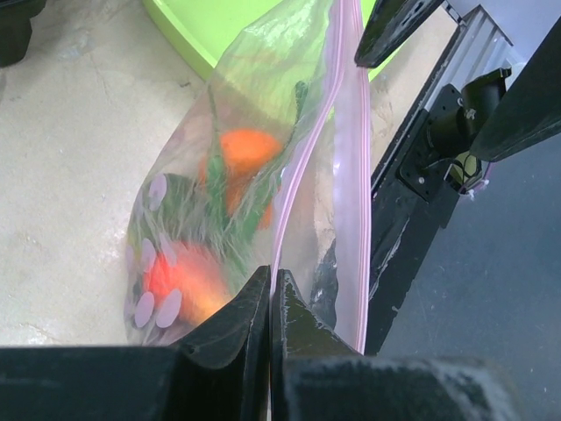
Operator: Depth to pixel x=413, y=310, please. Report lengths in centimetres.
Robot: About 50.1 cm.
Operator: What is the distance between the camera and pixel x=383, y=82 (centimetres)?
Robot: About 55.6 cm.
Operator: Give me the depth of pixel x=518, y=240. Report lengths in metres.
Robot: About 0.604 m.
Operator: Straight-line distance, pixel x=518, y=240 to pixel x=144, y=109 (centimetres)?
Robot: About 59.3 cm.
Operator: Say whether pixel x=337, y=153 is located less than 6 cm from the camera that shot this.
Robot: No.
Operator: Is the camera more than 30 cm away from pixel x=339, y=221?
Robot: No.
